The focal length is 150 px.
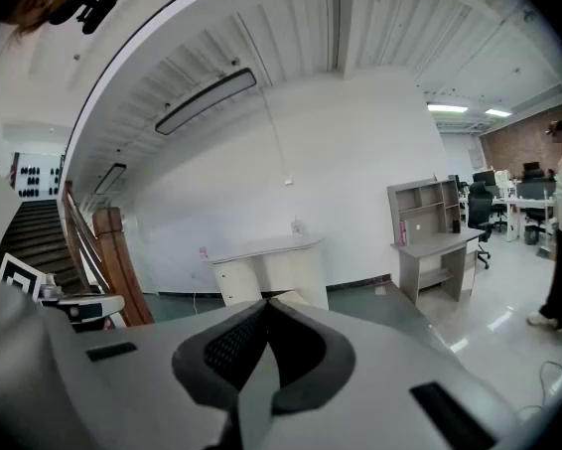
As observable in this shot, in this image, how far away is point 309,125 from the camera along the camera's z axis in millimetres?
1412

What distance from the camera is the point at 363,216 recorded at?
4.681ft

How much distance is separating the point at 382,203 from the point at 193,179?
2.256 m

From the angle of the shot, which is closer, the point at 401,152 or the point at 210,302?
the point at 401,152

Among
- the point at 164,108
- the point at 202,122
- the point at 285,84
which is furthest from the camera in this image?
the point at 202,122

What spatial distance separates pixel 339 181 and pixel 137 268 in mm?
3917

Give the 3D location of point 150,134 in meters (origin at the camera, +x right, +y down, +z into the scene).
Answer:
(-1.698, -1.203, 1.384)

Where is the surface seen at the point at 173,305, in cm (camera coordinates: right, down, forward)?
(-164.9, 125.8, 183.0)

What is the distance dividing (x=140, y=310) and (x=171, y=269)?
66.66 inches

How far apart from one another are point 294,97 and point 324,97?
33.0 cm

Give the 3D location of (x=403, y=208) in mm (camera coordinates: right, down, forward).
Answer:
(1249, -169, 1303)

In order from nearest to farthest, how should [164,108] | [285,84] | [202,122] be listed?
[164,108]
[285,84]
[202,122]

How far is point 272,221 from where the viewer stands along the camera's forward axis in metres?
1.615

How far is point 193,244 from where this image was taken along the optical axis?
73.66 inches

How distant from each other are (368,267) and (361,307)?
0.463m

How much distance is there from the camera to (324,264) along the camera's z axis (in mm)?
1568

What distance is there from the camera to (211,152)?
1.655m

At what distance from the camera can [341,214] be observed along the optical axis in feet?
4.824

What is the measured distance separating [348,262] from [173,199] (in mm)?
2423

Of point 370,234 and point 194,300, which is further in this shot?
point 194,300

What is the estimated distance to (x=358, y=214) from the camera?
1.434 metres

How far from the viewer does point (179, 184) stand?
70.99 inches

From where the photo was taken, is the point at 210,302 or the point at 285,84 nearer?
the point at 285,84
